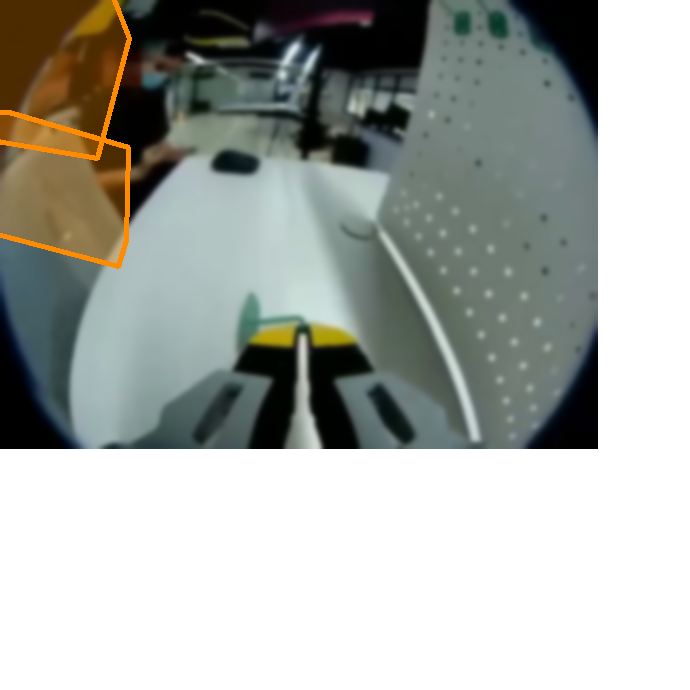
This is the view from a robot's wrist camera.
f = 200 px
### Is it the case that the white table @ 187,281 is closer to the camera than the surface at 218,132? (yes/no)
yes

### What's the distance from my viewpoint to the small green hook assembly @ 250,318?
145 millimetres

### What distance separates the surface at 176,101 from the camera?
3469 millimetres

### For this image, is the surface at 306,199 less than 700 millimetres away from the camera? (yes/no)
yes

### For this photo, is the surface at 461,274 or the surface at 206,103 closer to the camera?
the surface at 461,274

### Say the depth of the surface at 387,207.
253 millimetres

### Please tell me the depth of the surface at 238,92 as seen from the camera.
3982 millimetres

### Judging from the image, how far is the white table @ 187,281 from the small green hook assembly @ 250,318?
71 millimetres

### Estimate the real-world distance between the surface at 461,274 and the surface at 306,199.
240 millimetres

